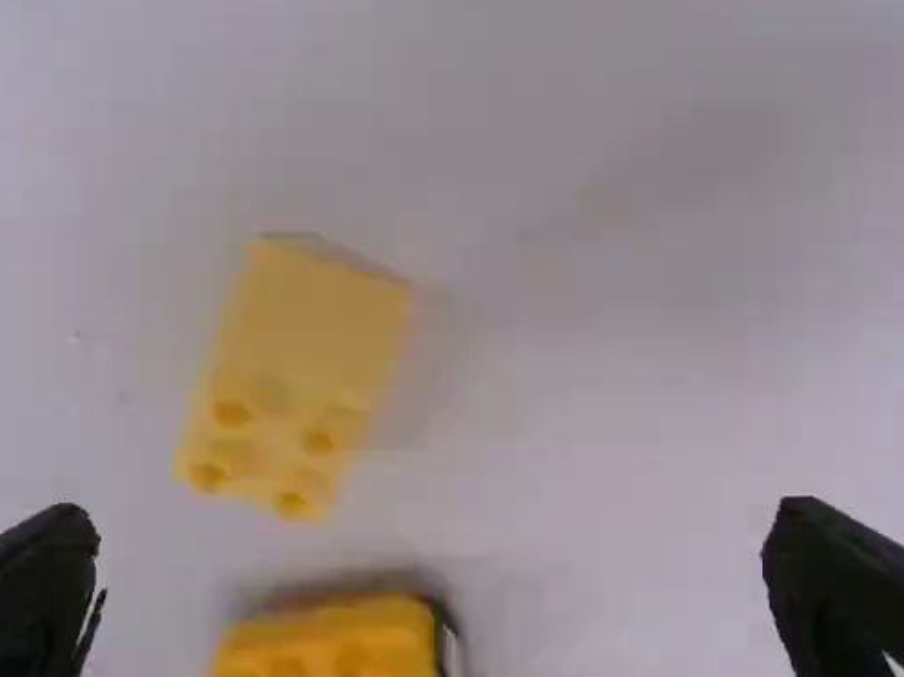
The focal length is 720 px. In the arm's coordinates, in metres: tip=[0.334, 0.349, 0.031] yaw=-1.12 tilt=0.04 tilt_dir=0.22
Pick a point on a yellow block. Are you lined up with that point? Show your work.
Yellow block: at (353, 654)
Spot straight below the gripper: (432, 330)
Offset right in the picture ≈ -0.019 m
Offset up in the picture ≈ -0.074 m
Picture right, in the arm's axes = (cos(yaw), sin(yaw)) = (cos(-1.12), sin(-1.12)) = (0.436, -0.900)
Picture up, in the arm's axes = (-sin(yaw), cos(yaw)) = (0.900, 0.436)
Move = offset right · picture right + offset up · picture up = -0.019 · (0.436, -0.900) + (-0.074) · (0.900, 0.436) = (-0.075, -0.015) m
New position = tip + move = (0.334, 0.349) + (-0.075, -0.015) = (0.259, 0.334) m
Length of the move = √((-0.075)² + (-0.015)²) = 0.076 m
Lined up (within 0.02 m)? 0.076 ≥ 0.02, so no
